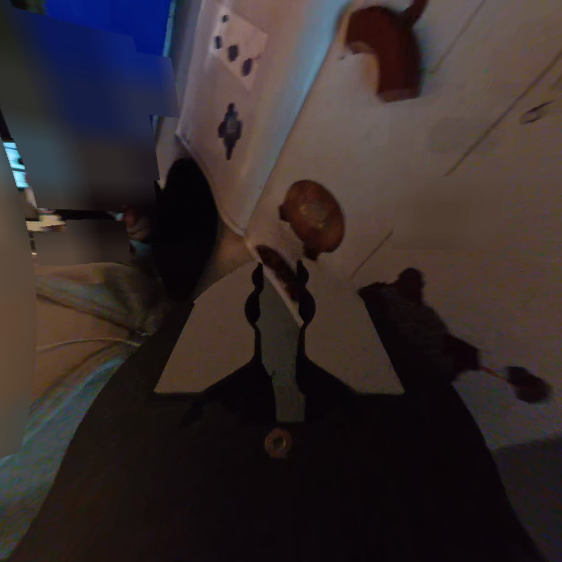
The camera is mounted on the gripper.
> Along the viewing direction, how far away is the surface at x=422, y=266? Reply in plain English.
The depth is 11.1 cm.
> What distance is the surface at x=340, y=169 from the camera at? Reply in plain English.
Its depth is about 13.7 cm.
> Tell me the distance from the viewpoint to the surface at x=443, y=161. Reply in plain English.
Somewhere near 10.0 cm.
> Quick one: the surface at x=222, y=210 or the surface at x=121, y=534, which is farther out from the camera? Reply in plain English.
Probably the surface at x=222, y=210.
